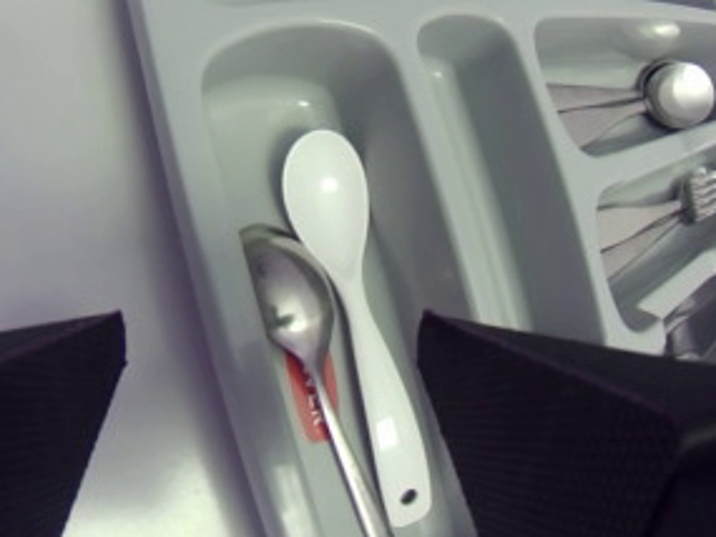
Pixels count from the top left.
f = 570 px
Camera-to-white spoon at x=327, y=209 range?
17.0 cm.
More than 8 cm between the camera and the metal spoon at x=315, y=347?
Yes.
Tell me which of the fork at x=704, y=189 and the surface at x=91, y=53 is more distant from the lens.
The fork at x=704, y=189.
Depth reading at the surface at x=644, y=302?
22.8 cm.
